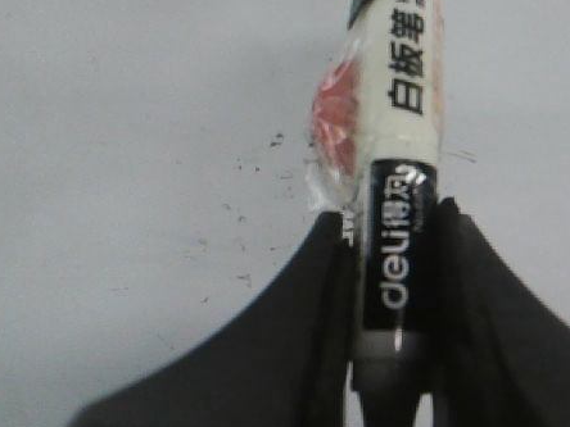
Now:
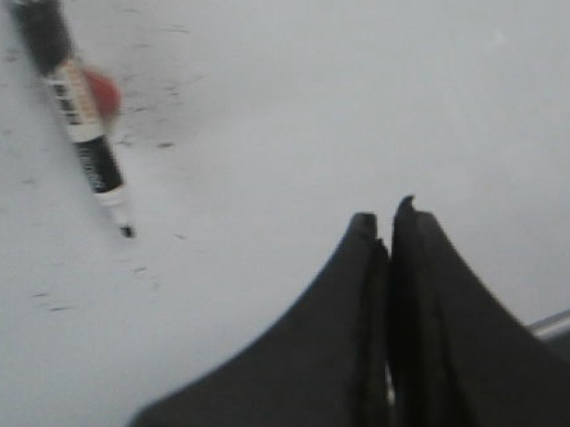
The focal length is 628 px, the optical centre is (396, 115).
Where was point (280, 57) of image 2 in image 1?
[563, 213]
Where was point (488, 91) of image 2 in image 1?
out of view
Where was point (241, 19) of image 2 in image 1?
[532, 160]
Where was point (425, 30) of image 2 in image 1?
out of view
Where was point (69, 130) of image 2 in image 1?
hidden
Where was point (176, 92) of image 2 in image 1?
hidden
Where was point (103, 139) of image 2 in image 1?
hidden
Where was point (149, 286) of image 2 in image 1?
out of view
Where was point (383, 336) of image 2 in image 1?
on the gripper
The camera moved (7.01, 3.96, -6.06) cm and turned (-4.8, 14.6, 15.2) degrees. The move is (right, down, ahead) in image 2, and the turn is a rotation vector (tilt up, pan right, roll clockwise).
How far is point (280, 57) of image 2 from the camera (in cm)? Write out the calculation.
Match in image 1: (563, 213)
Lens distortion: small
With the camera's turn undone = (563, 213) rotated by (4.8, -14.6, -15.2) degrees = (412, 133)
Disparity in x = 412 − 280 = 132 px
Pixels from centre = 412 − 396 = 16 px
Depth = (focal length × move right − pixels from centre × move ahead) / disparity = (628 × 7.01 − 16 × (-6.06)) / 132 = (4402.28 − (-96.96)) / 132 = 4499.24 / 132 = 34.1 cm
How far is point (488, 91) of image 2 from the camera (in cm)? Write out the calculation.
Match in image 1: out of view, so can't triangulate
Depth ≈ 38.5 cm
